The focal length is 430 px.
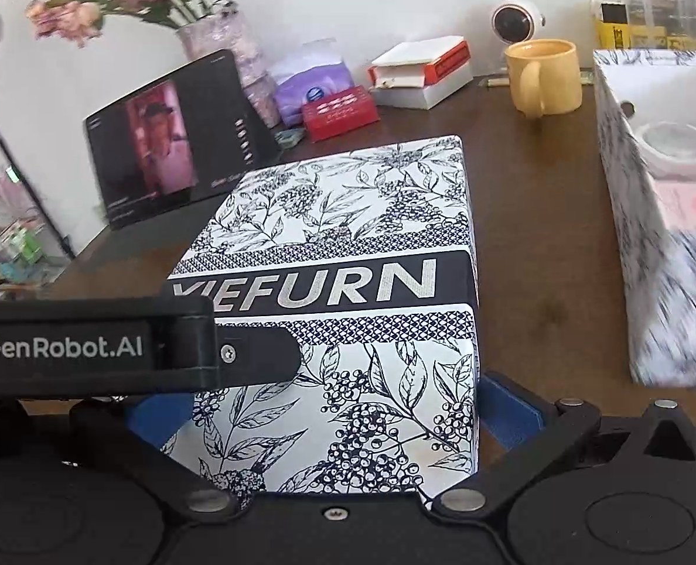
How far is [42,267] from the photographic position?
1.633m

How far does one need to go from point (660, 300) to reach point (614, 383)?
0.226ft

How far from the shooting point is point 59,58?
83.9cm

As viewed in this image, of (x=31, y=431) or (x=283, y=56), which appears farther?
(x=283, y=56)

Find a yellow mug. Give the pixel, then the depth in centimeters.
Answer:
(542, 74), 42.0 centimeters

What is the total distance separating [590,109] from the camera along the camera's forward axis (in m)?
0.436

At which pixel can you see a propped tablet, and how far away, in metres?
[170,140], 0.553 metres

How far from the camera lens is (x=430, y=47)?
0.576 m

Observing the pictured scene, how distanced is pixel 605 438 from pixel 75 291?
2.019 feet

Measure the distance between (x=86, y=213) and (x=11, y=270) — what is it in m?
0.812

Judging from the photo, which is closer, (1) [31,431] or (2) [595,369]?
(1) [31,431]

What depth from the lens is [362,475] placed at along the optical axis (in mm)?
109

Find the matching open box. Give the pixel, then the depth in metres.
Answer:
[633, 210], 0.208 metres

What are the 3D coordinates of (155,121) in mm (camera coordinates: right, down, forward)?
(-275, -229, 549)

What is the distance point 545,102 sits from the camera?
0.441 m

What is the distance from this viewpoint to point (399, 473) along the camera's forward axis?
10.7cm

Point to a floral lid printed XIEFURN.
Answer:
(357, 210)

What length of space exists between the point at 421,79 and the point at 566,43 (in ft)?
0.690

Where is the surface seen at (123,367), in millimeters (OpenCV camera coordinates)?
(-39, 15, 67)

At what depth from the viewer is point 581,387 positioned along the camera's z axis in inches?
8.27

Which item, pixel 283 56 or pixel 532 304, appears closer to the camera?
pixel 532 304
